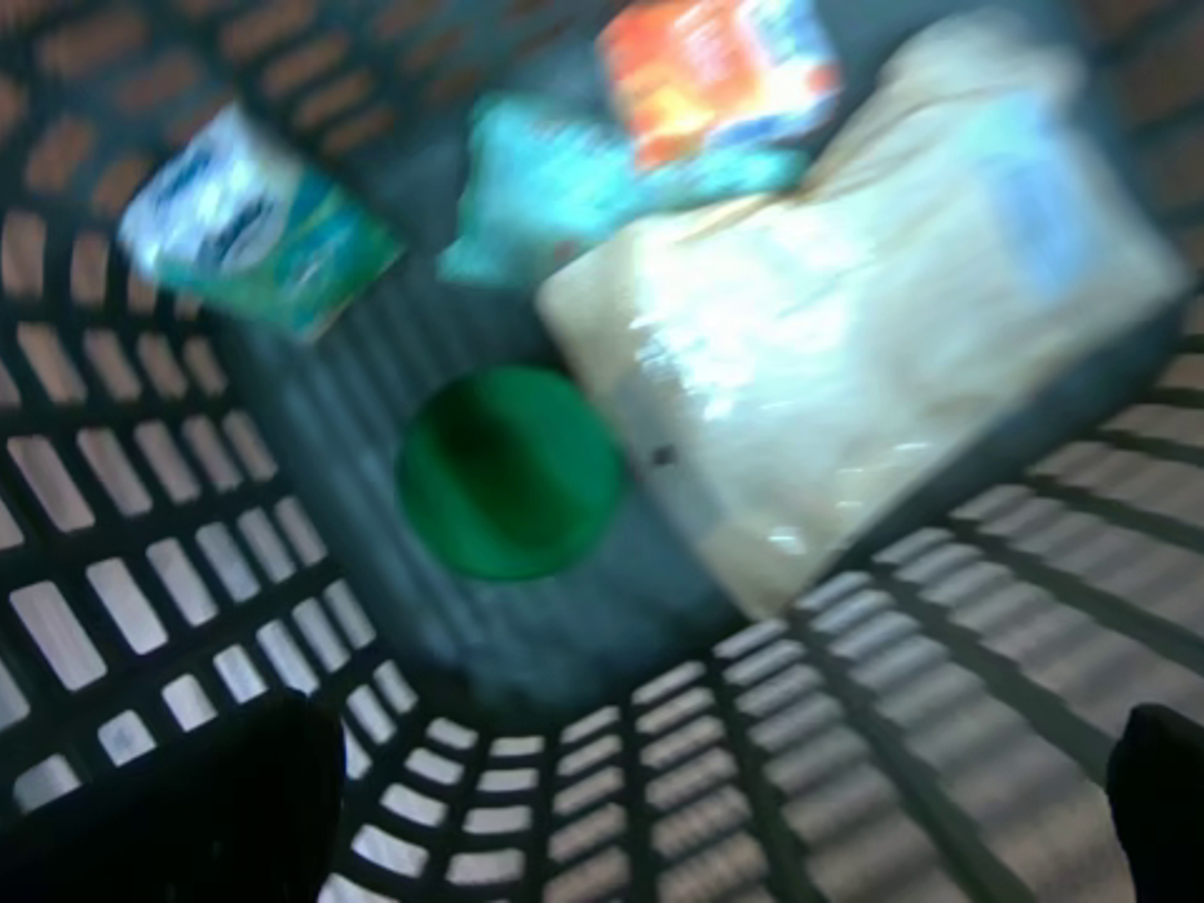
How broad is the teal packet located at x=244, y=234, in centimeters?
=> 7.1 cm wide.
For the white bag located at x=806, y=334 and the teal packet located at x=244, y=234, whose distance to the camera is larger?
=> The white bag.
